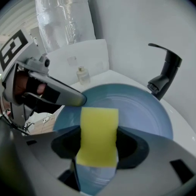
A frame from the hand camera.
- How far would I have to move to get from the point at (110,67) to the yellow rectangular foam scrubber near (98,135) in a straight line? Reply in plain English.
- 0.493 metres
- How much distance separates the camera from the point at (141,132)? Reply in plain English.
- 0.052 metres or so.
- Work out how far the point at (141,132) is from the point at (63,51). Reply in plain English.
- About 0.458 metres.
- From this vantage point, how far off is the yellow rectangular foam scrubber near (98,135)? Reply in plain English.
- I'd say 0.077 metres.
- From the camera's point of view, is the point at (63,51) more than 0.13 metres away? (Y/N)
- Y
